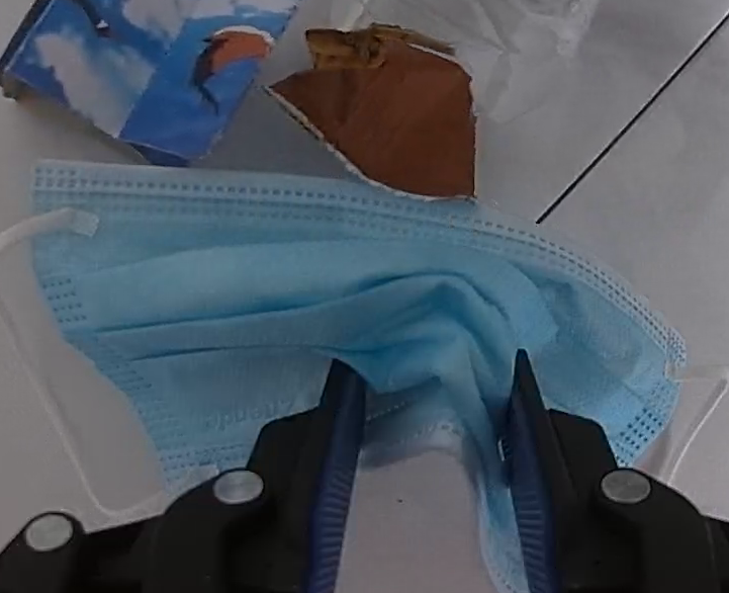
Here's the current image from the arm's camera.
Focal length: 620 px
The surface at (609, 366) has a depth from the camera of 0.126 m.
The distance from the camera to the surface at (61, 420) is 0.152 m.
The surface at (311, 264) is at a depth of 0.114 m.
